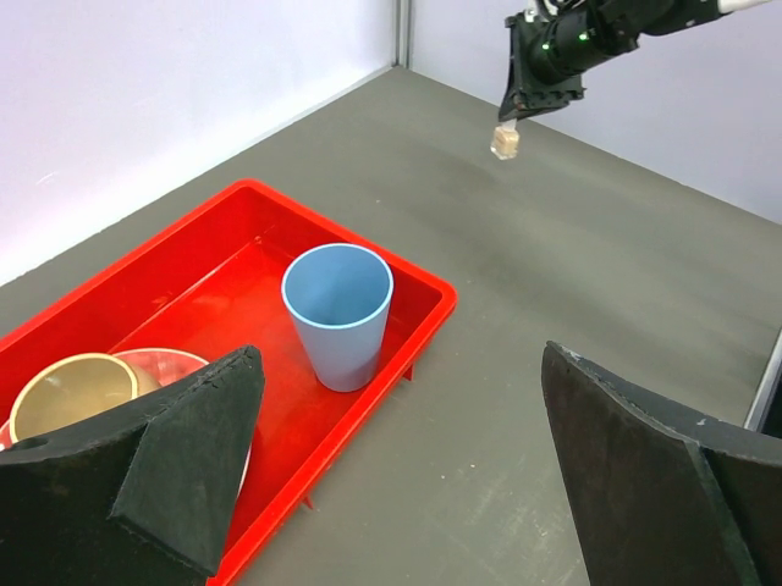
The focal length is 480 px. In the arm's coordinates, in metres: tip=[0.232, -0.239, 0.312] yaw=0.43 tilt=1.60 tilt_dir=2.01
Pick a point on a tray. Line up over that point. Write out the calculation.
Tray: pixel (197, 289)
Spot straight below the gripper: (399, 569)
Gap right in the image ≈ -0.231 m
Gap up in the image ≈ 0.270 m
Image right, in the arm's axes = (cos(yaw), sin(yaw)) = (cos(0.43), sin(0.43)) = (0.909, 0.417)
Image up, in the arm's axes = (-sin(yaw), cos(yaw)) = (-0.417, 0.909)
Move = gap right × image right + gap up × image up = -0.231 × (0.909, 0.417) + 0.270 × (-0.417, 0.909) = (-0.323, 0.149) m
Goal = tip + move = (0.232, -0.239) + (-0.323, 0.149) = (-0.091, -0.090) m
Length of the move = √((-0.323)² + 0.149²) = 0.356 m
Lined up already (within 0.02 m)? 0.356 ≥ 0.02, so no
